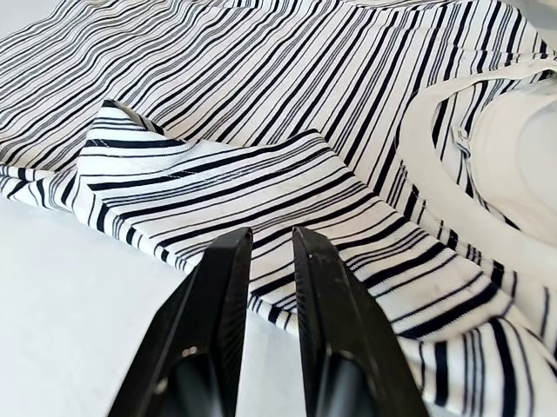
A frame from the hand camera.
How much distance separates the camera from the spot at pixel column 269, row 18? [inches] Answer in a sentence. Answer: From the viewpoint of this photo, the spot at pixel column 269, row 18 is 10.9in away.
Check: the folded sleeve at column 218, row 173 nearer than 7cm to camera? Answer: no
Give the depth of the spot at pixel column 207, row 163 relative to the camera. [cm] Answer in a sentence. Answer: The range from the camera to the spot at pixel column 207, row 163 is 15.2cm.
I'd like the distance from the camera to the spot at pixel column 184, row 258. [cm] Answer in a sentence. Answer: The distance from the camera to the spot at pixel column 184, row 258 is 13.1cm.
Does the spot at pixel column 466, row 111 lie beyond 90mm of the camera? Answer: yes
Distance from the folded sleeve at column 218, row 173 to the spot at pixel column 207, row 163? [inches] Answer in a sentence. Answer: From the spot at pixel column 207, row 163 to the folded sleeve at column 218, row 173 it is 0.4in.
